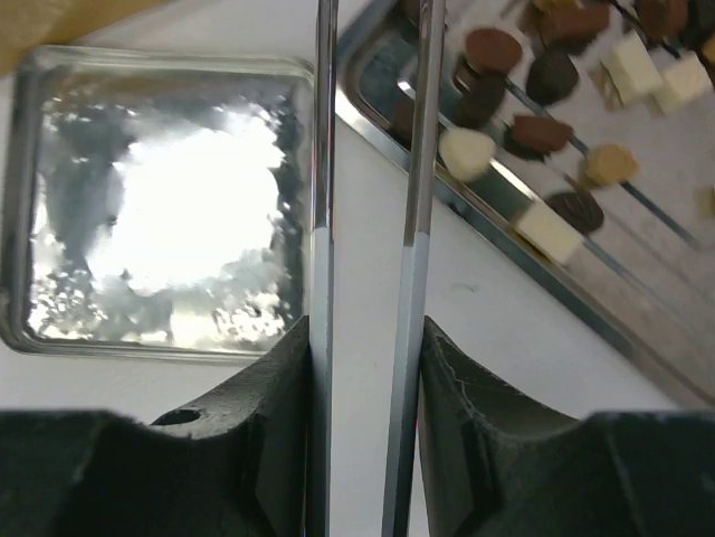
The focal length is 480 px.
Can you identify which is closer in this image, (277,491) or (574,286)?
(277,491)

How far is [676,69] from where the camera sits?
28.1cm

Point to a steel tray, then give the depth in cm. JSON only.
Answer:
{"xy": [704, 291], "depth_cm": 29.2}

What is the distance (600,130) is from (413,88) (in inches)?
4.70

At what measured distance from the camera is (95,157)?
0.297m

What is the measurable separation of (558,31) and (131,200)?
27.5 centimetres

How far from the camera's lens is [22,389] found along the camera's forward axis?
11.53 inches

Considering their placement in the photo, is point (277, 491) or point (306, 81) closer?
point (277, 491)

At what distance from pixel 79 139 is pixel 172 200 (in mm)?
69

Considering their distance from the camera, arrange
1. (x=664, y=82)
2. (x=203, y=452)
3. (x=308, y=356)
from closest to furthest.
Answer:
(x=203, y=452)
(x=308, y=356)
(x=664, y=82)

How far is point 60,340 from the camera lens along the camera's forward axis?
0.292m

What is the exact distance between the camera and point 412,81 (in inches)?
11.74

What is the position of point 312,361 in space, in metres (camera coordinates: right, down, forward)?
(-0.011, 0.022, 0.114)

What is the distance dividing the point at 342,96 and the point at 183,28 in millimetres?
109

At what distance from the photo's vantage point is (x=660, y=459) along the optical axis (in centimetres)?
3.2

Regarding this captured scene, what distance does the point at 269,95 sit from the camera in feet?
0.974

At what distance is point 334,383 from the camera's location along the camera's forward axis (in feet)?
0.958

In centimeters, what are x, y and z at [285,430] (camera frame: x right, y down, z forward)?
(-1.3, 2.8, 8.5)
